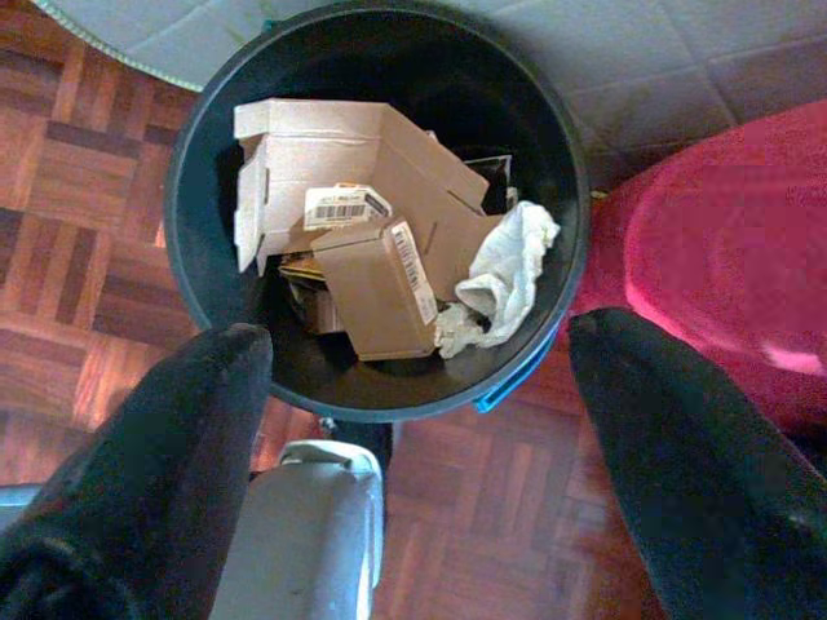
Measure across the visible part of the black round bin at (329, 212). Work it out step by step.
Actual size ≈ 27.7 cm
Endpoints: (166, 212), (587, 212)
Size in the image = 587 − 166 = 421 px
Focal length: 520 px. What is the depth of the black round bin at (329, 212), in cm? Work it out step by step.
Distance = focal length × actual size ÷ size in the image = 520 × 27.7 ÷ 421 = 34.2 cm
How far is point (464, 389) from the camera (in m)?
0.33
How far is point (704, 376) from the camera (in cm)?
7.0
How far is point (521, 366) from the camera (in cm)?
32.6
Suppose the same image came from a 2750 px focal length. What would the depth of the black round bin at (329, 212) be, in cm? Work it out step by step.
Distance = focal length × actual size ÷ size in the image = 2750 × 27.7 ÷ 421 = 180.9 cm
